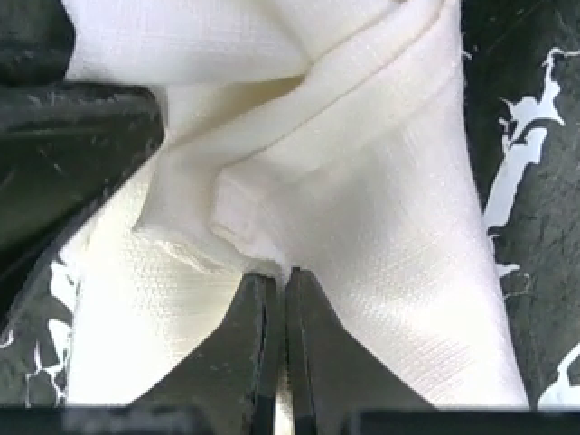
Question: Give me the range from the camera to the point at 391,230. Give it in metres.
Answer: Approximately 0.139m

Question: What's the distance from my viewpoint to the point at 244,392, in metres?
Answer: Approximately 0.083m

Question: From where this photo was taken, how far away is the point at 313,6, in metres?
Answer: Approximately 0.124m

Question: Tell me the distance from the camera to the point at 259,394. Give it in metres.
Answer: Approximately 0.083m

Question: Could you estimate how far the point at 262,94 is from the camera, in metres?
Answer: Approximately 0.132m

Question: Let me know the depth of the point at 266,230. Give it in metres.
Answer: Approximately 0.140m

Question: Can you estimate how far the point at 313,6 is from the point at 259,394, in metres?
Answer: Approximately 0.071m

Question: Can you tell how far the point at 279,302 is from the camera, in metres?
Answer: Approximately 0.122m

